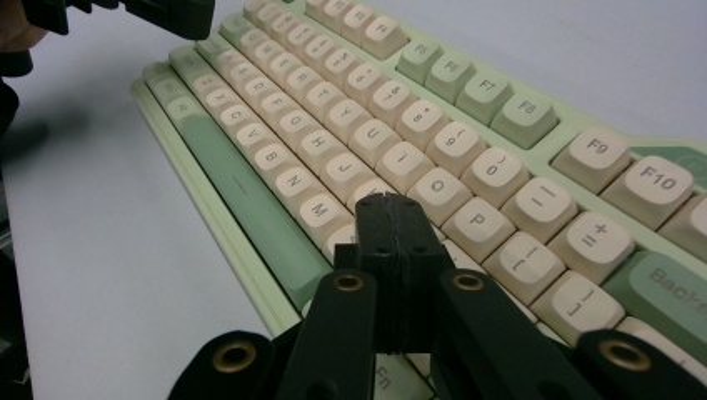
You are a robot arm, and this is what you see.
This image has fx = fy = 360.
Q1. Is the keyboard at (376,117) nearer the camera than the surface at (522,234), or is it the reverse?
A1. surface at (522,234)

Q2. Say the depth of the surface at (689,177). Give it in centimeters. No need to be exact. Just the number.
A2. 11

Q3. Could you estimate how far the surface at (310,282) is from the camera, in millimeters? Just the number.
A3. 123

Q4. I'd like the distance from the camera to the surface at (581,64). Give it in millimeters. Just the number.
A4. 195

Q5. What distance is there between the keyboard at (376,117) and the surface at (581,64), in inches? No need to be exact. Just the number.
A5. 5

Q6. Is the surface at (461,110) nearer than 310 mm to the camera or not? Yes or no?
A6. Yes.

